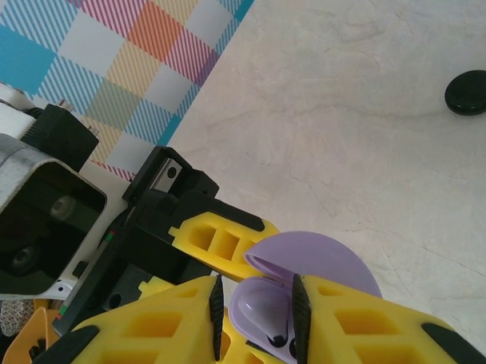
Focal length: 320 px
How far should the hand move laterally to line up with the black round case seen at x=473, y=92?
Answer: Around 22.7 cm to the right.
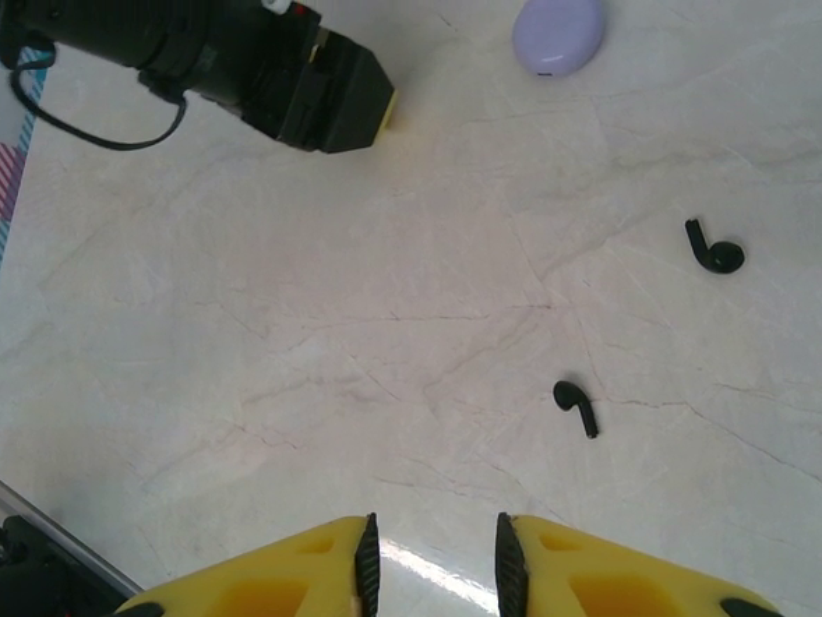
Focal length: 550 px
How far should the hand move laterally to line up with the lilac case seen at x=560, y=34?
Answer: Around 6.8 cm to the right.
